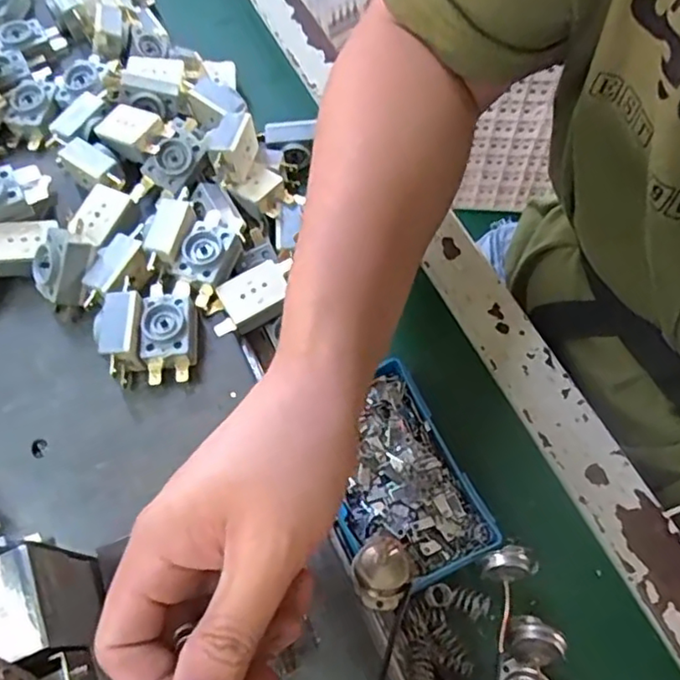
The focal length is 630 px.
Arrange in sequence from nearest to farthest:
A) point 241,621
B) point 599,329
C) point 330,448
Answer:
point 241,621, point 330,448, point 599,329

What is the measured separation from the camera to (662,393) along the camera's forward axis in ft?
1.174

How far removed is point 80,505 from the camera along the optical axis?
0.322 m

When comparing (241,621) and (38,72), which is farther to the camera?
(38,72)

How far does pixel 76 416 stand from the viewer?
34.2 cm

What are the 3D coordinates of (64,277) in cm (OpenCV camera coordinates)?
(-15.1, -3.4, 34.3)

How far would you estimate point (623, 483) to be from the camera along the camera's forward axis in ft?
1.127

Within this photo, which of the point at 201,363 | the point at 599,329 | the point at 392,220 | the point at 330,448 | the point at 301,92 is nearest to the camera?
the point at 330,448

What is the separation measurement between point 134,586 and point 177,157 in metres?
0.267

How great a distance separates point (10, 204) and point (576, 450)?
0.351m

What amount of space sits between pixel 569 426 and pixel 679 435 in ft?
0.204

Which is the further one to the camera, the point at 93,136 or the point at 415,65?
the point at 93,136

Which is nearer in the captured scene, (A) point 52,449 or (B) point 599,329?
(A) point 52,449

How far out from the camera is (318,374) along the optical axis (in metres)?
0.227

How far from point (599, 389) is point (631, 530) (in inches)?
3.26

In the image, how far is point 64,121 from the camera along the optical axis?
1.293 ft

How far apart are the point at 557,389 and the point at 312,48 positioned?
0.326 metres

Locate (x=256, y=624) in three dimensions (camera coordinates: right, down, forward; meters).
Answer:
(-0.026, 0.088, 0.194)

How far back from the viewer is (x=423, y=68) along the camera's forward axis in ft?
1.030

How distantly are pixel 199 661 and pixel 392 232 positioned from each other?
18.4cm

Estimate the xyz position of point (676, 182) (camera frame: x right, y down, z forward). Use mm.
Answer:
(144, -68, 268)

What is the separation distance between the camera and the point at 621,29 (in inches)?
10.62

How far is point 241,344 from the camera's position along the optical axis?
36.0 cm
